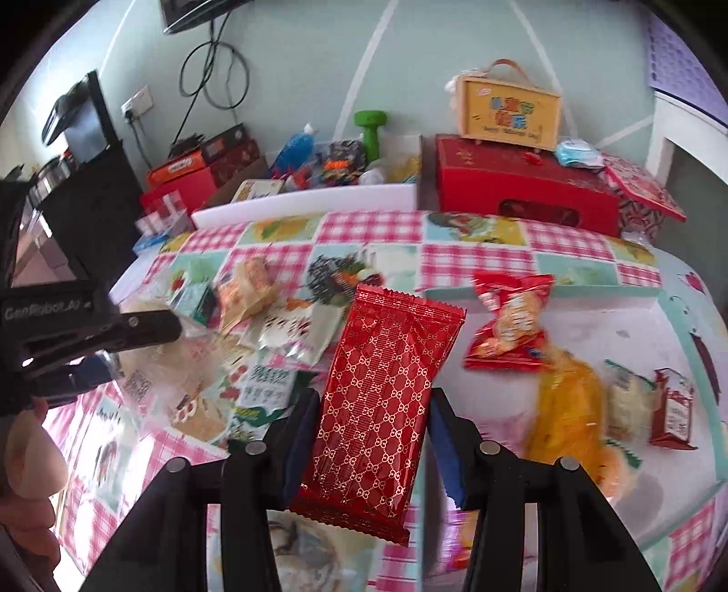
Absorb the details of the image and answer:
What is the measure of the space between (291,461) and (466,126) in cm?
56.9

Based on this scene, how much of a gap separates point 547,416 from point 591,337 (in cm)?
11.4

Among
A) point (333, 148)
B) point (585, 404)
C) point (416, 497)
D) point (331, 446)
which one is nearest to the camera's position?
point (331, 446)

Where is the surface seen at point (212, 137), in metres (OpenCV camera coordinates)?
(-0.353, -0.414, 0.457)

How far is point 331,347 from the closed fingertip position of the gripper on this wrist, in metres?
0.115

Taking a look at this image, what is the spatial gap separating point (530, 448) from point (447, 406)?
91 mm

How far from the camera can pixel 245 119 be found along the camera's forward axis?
528mm

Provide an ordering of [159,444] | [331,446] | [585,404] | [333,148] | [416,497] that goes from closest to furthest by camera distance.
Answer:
1. [331,446]
2. [585,404]
3. [416,497]
4. [159,444]
5. [333,148]

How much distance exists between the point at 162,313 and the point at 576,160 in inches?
24.09

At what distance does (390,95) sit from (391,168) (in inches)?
8.83

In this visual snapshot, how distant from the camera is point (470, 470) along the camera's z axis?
0.226 feet

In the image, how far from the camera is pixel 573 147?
345 millimetres

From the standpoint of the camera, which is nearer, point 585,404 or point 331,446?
point 331,446

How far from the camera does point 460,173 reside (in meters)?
0.355

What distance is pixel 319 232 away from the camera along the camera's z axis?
32.6 centimetres

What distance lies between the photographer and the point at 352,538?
0.140 metres

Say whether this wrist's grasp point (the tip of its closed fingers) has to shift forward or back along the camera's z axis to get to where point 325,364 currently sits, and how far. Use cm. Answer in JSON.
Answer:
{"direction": "forward", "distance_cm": 10.0}

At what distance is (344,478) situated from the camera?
0.313 feet

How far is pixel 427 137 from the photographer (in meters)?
0.524

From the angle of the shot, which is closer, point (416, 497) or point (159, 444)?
point (416, 497)

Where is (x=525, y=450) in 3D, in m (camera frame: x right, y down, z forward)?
(0.094, 0.077, 0.136)

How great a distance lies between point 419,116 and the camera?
0.488 m

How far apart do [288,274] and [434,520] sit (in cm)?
26.9

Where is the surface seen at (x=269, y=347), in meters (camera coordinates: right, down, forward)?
(-0.086, 0.022, 0.230)

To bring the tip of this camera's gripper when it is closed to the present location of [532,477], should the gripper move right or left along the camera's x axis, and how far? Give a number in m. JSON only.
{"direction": "right", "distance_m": 0.047}

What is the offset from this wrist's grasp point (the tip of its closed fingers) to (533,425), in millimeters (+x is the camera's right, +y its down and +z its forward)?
(109, 33, 25)
